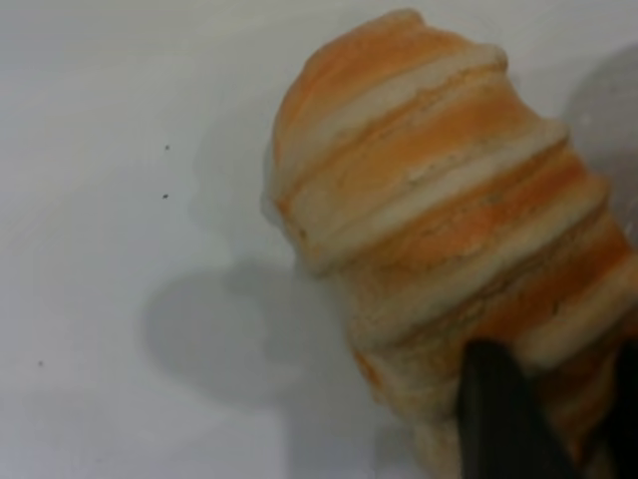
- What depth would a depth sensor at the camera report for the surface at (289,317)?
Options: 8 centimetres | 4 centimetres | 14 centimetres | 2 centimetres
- 14 centimetres
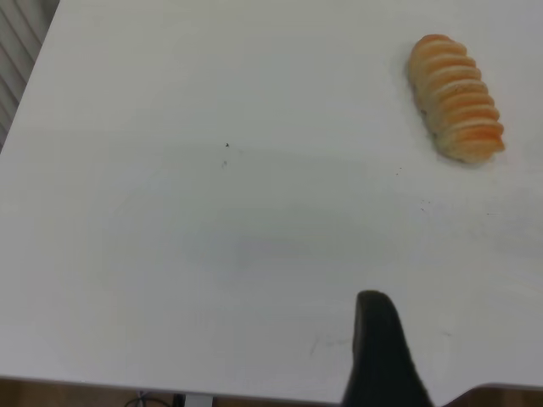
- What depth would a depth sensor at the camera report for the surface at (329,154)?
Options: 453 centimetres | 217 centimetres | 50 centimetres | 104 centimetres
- 50 centimetres
